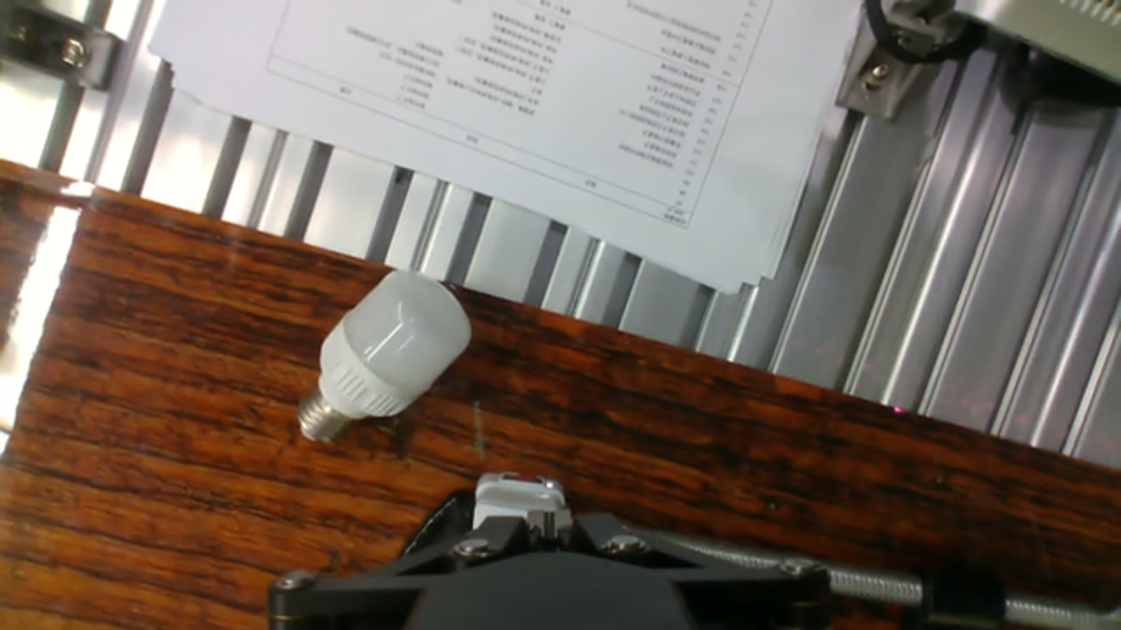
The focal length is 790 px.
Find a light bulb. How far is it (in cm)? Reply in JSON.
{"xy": [394, 342], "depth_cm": 33.3}
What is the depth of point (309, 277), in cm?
38.0
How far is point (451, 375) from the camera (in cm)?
38.5
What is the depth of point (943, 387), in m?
0.395
